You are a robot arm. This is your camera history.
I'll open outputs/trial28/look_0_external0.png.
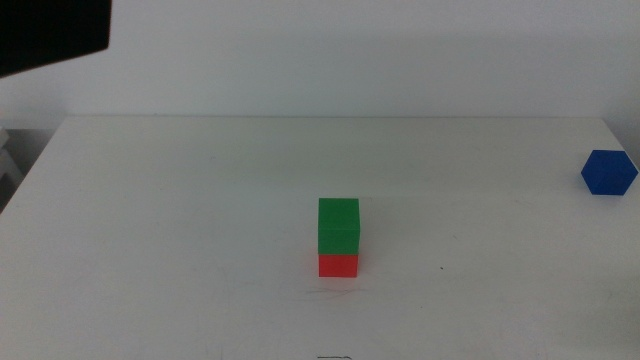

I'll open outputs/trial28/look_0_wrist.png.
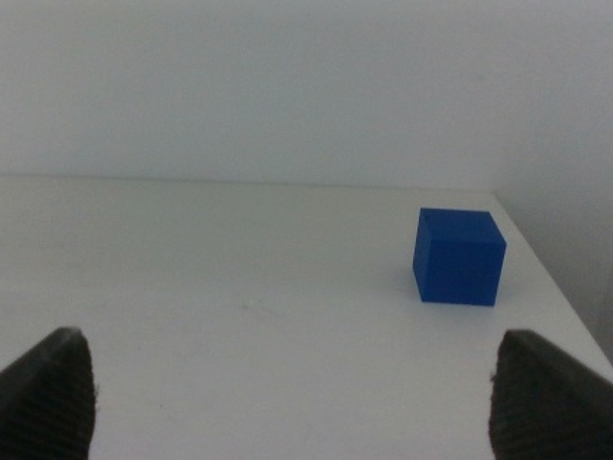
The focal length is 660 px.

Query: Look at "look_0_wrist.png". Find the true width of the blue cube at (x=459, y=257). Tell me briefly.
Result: It's about 6.1 cm across.
